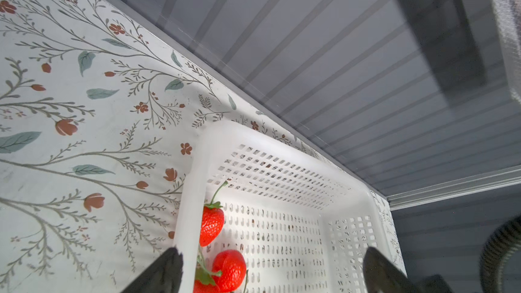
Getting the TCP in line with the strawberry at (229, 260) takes 5 centimetres to the left and 12 centimetres down.
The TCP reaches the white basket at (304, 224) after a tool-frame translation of 6 centimetres to the right, 21 centimetres down and 21 centimetres forward.
